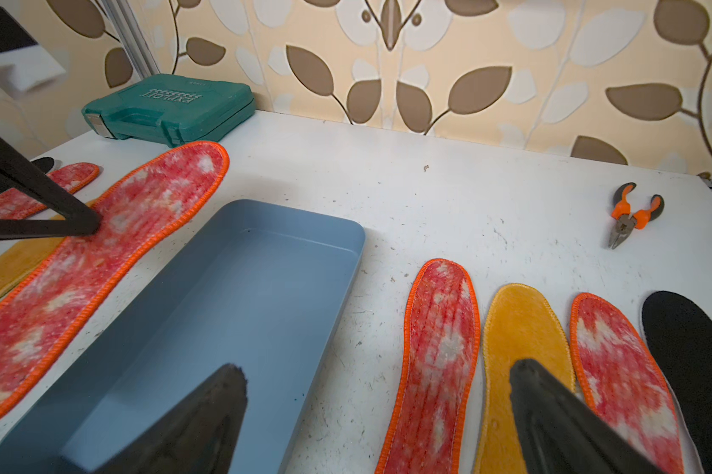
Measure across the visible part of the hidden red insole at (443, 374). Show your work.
True span ≈ 6.1 cm
Opposite edges: (402, 367), (472, 380)
Span in pixels = √((472 − 402)² + (380 − 367)²) = 71 px
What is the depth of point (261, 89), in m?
0.648
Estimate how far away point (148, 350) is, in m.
0.270
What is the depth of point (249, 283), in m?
0.323
